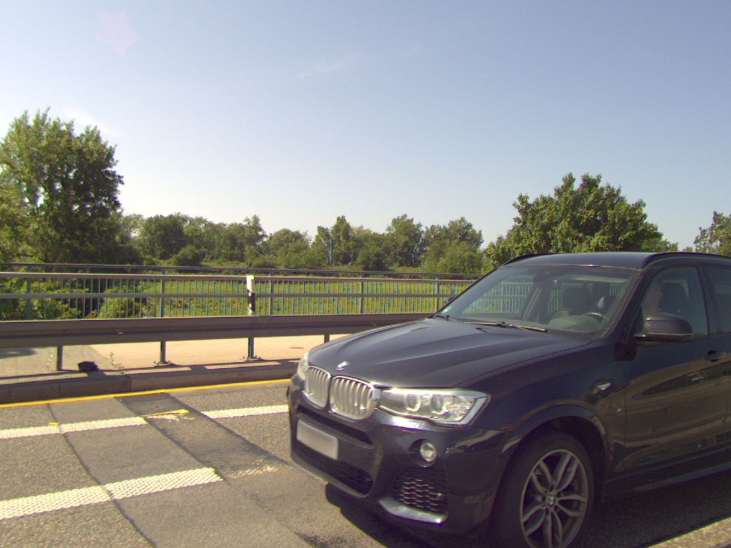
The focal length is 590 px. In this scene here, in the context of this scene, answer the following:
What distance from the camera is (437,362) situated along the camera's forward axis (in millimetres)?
4015

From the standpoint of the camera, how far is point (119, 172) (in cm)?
5150

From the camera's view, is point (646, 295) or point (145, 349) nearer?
point (646, 295)

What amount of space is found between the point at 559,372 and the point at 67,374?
5781mm

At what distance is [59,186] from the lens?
50.2 m

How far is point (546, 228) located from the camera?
98.2ft

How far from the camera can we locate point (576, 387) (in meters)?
3.41

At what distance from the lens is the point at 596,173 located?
3010 cm

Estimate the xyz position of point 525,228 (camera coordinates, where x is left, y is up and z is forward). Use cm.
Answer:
(-803, 221, 3105)

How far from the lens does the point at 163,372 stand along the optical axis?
7.16m

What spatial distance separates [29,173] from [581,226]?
42226 millimetres

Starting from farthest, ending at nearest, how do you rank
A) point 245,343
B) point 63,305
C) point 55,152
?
point 55,152 > point 63,305 > point 245,343

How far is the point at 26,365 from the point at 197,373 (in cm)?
215

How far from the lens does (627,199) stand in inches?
1215

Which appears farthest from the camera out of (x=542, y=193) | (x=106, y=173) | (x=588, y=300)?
(x=106, y=173)

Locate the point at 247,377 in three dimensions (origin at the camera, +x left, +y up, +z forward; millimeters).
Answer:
(1582, -1327, 7817)

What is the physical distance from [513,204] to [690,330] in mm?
28433

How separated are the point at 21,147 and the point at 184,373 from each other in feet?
157

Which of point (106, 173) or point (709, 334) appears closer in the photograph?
point (709, 334)

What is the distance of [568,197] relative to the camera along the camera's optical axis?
29.6 metres

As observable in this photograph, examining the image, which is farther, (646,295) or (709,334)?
(646,295)

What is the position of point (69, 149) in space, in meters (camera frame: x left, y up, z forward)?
(25.28, 10.17, 48.36)

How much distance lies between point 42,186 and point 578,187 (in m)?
41.4
